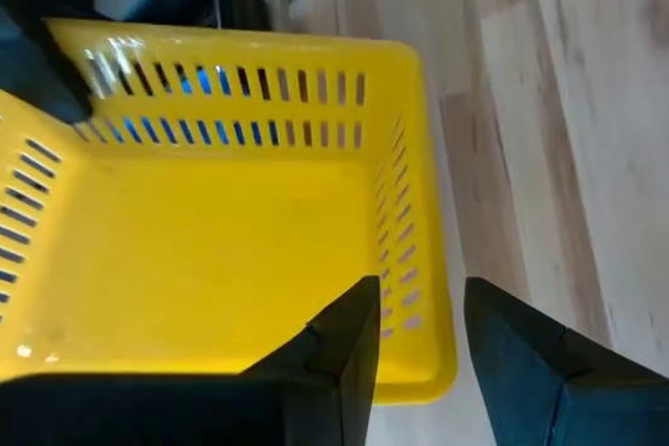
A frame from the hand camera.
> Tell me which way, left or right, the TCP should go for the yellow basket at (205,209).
left
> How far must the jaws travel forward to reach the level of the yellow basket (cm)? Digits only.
11.2
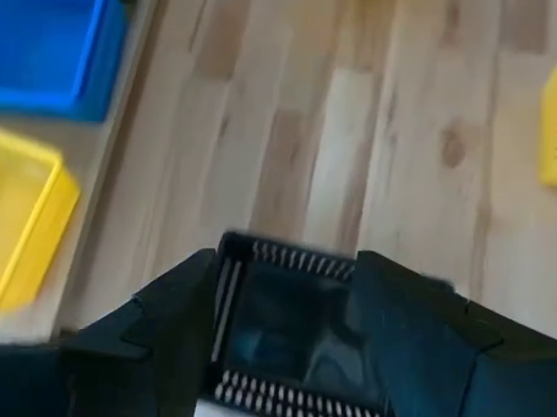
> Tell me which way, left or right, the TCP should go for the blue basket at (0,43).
left
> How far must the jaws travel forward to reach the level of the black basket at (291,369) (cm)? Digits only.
14.2
